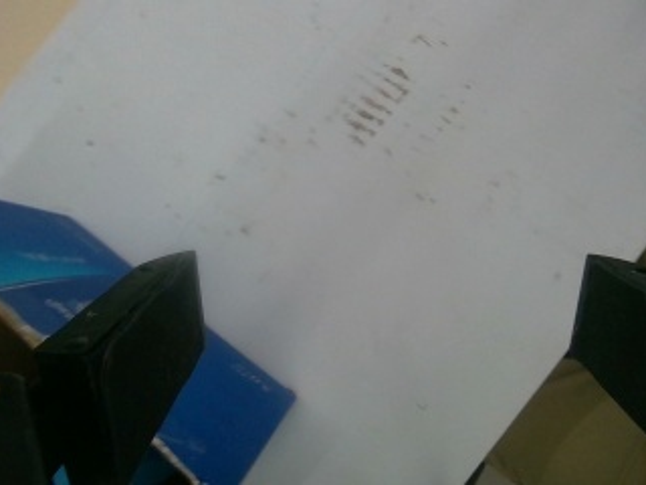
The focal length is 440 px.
what is distance of the spot at 614,100 to the camera
A rough figure will do. Answer in a sentence.
From where the picture was taken, the spot at 614,100 is about 0.34 m away.
Depth ordering question: the blue box at 27,251 in front of the white sheet at 441,203 relative to the camera?
Yes
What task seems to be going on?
The gripper seems to be working near some boxes, but the exact task isn't clear.
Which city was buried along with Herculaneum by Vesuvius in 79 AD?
Pompeii was buried by the eruption.
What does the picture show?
A close view from a gripper with two dark fingers over a scuffed white surface, with a blue box on the left and a brown cardboard-like object at the lower right.
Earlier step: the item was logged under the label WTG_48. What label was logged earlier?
WTG_48
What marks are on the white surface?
Brown streaks and small specks
Judging from the image, how far is the white sheet at 441,203 from the blue box at 27,251? A rough figure will do. Answer in a sentence.
A straight line from the white sheet at 441,203 to the blue box at 27,251 would be 0.29 m long.
